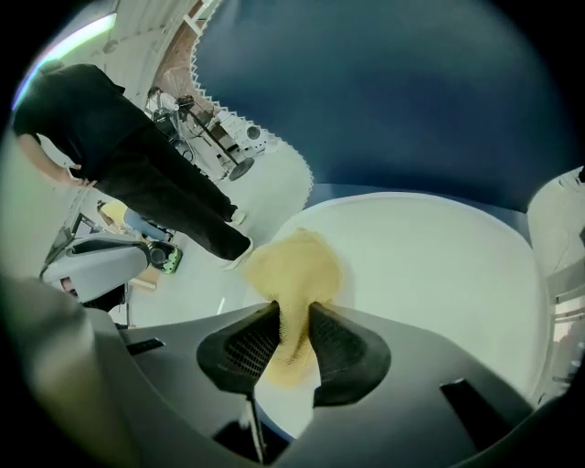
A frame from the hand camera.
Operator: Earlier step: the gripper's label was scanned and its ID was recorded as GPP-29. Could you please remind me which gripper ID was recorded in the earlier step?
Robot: Gripper ID GPP-29
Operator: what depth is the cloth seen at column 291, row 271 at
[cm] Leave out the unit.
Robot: 10.5
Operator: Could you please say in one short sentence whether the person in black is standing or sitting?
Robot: The person in black is standing.
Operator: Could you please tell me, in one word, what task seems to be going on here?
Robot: Wiping
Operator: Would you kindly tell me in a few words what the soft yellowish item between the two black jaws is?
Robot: A yellowish cloth
